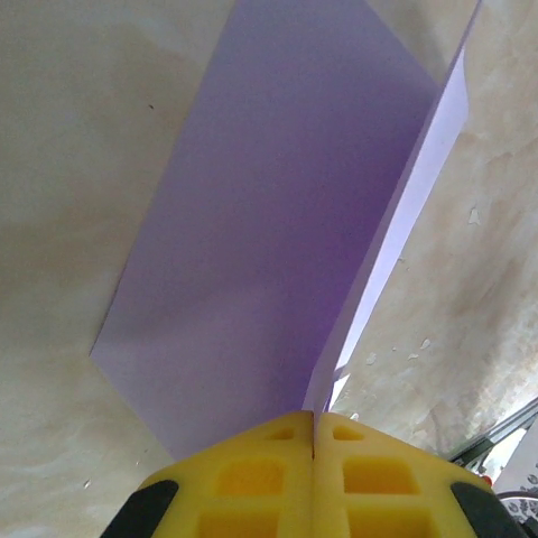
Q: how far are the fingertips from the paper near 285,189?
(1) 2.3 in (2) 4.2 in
1
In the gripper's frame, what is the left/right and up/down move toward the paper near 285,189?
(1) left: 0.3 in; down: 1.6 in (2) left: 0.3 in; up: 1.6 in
2
